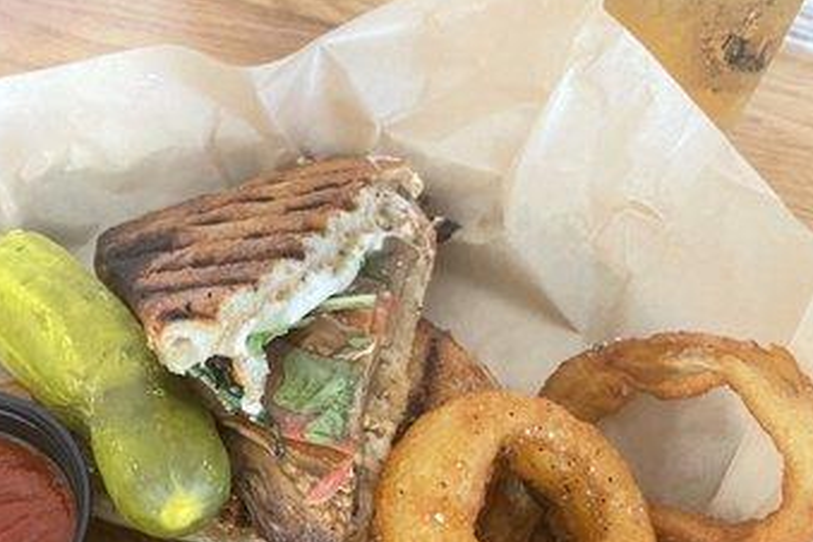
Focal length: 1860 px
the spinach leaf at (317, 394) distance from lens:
41 cm.
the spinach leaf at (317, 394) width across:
2 cm.
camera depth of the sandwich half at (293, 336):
42 cm.
